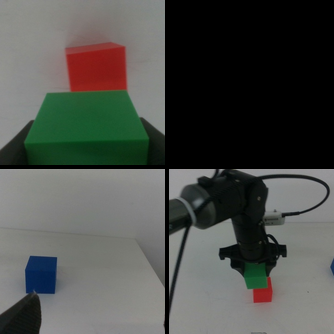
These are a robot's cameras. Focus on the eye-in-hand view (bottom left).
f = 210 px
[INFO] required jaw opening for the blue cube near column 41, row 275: 5.3 centimeters.
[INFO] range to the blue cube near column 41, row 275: 36.4 centimeters.
